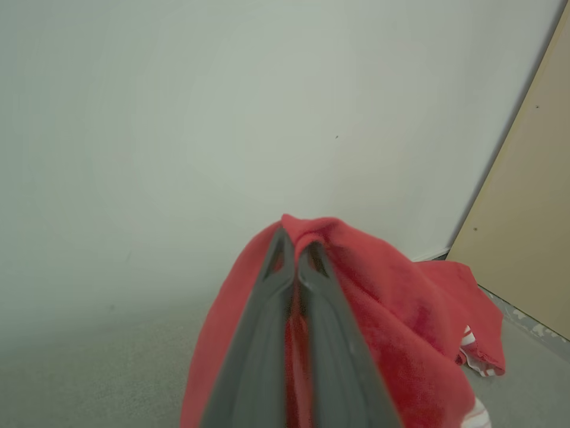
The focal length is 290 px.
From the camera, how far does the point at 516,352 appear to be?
40.5 cm

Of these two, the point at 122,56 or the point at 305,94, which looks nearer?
the point at 122,56

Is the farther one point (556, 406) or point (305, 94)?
point (305, 94)

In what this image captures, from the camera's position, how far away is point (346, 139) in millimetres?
610

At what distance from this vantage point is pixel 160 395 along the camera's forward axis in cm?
24.0

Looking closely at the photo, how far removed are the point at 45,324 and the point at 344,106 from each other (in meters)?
0.63

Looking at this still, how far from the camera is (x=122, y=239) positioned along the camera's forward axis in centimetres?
41.9

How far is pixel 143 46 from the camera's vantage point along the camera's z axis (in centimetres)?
34.2

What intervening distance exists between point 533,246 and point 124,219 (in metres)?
1.19

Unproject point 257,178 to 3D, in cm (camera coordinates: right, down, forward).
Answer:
(-5.0, -6.5, 51.8)

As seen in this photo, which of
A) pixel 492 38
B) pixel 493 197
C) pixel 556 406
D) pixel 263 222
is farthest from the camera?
pixel 493 197

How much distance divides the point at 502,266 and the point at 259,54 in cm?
110.5

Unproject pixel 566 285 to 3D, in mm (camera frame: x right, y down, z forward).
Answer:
(888, 223, 853)

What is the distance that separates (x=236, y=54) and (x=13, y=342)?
52.0 centimetres

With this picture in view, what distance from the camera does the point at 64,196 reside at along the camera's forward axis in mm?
353

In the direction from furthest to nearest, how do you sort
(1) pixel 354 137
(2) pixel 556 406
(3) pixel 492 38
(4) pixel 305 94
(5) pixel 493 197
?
(5) pixel 493 197 → (3) pixel 492 38 → (1) pixel 354 137 → (4) pixel 305 94 → (2) pixel 556 406

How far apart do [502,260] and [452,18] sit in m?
0.83

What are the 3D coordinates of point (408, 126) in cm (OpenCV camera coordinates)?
(30.8, -21.8, 71.4)

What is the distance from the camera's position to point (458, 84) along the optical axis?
76.5 cm

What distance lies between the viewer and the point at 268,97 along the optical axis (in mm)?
468

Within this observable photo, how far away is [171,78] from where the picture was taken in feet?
1.23

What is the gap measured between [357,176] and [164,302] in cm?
49.3

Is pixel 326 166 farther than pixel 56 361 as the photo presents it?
Yes
